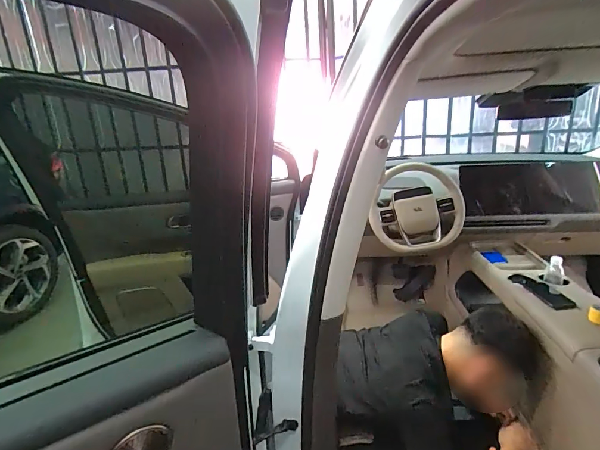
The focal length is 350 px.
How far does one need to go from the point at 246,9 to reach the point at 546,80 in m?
1.006

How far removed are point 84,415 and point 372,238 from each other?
52.14 inches

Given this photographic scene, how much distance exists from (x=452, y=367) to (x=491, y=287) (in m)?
0.427

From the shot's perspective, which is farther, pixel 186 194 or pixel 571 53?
pixel 186 194

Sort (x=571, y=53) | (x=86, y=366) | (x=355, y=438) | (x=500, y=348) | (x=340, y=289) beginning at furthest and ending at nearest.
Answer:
(x=355, y=438)
(x=500, y=348)
(x=571, y=53)
(x=340, y=289)
(x=86, y=366)

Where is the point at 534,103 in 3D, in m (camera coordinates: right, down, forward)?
(0.844, -0.439, 1.201)

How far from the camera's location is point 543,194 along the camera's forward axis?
200.4cm

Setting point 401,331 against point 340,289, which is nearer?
point 340,289

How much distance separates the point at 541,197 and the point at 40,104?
248.3 cm

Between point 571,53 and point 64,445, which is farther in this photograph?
point 571,53

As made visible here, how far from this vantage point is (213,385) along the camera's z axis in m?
0.568

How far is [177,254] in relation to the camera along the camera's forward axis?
159.7 cm

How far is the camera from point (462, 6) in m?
0.298

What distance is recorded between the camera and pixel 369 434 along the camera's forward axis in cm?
119.3

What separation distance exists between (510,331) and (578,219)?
0.783 meters

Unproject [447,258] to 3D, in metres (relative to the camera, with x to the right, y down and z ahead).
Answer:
(0.734, 0.163, 1.723)

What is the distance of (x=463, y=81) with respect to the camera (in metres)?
0.974

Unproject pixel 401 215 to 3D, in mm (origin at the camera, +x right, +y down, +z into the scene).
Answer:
(413, -42, 1405)

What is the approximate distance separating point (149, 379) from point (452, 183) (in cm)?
123.1

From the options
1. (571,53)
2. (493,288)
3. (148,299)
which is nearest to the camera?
(571,53)

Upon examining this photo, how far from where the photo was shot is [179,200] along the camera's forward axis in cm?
152.6

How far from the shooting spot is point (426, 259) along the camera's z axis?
2.078m

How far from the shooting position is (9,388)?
1.521ft
